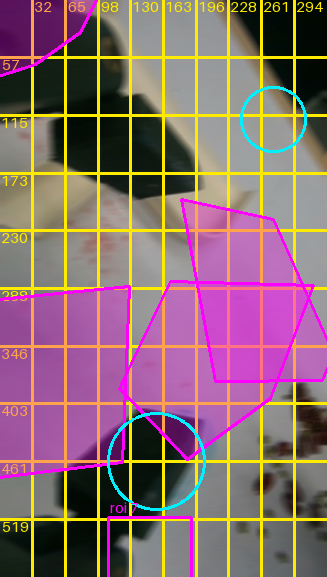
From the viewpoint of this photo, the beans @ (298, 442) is 8.9in away.
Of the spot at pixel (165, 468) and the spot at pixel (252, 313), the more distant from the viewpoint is the spot at pixel (252, 313).
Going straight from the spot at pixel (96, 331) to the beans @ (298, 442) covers 7.2in.
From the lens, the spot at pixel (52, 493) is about 5.1in away.
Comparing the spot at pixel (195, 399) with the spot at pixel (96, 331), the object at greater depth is the spot at pixel (195, 399).
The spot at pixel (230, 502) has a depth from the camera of 7.1in.
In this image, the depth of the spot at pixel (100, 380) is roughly 6.0in.
